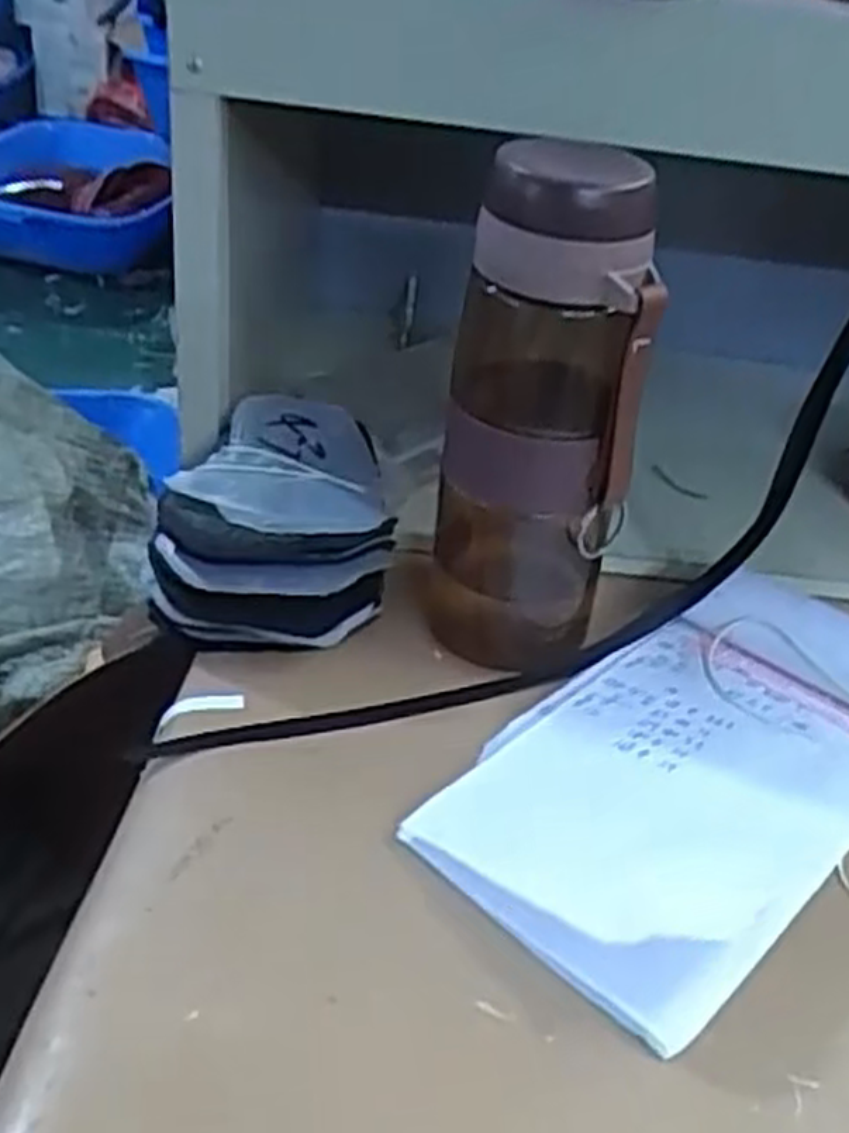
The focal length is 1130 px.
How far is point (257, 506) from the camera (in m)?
0.48
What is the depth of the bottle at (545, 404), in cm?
48.3
